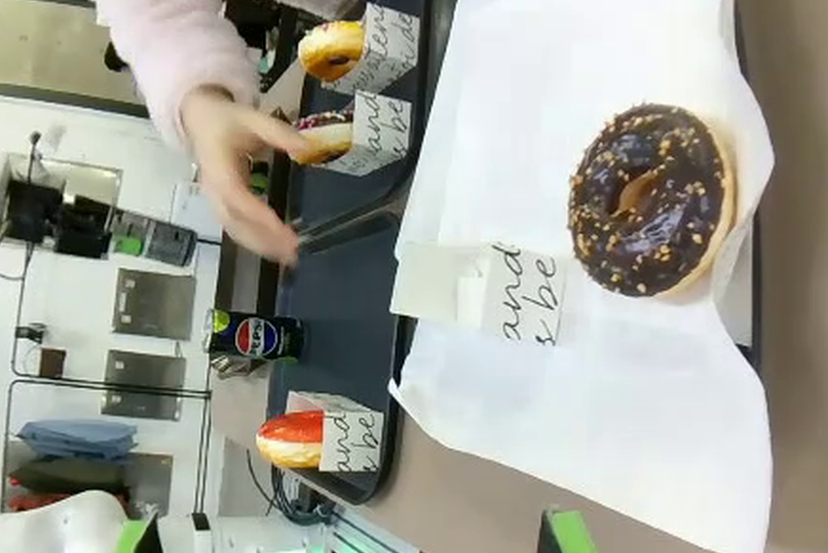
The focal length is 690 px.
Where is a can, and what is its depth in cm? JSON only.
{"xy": [249, 335], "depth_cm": 77.5}
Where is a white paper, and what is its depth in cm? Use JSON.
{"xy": [639, 415], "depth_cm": 31.3}
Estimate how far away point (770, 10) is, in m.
0.263
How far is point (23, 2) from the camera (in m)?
2.961
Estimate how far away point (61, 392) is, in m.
2.739
